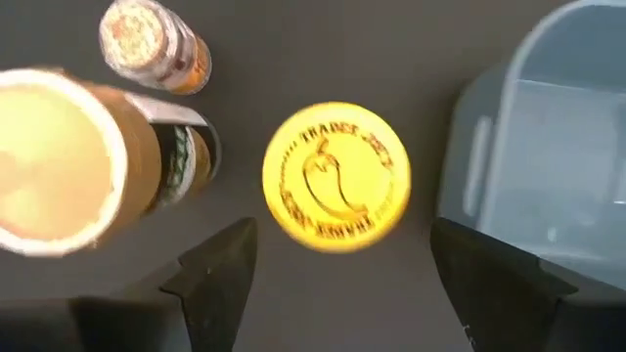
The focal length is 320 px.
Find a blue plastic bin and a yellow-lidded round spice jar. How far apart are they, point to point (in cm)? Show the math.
Blue plastic bin: pixel (533, 155), depth ≈ 21.1 cm
Yellow-lidded round spice jar: pixel (335, 176), depth ≈ 10.3 cm
Gap in the image plane ≈ 14.1 cm
Depth gap = 21.1 − 10.3 = 10.8 cm
Total distance = √(gap in the image plane² + depth gap²) = √(14.1² + 10.8²) = 17.8 cm
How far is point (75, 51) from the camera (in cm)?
20.0
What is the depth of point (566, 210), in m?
0.216
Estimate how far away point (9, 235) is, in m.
0.102
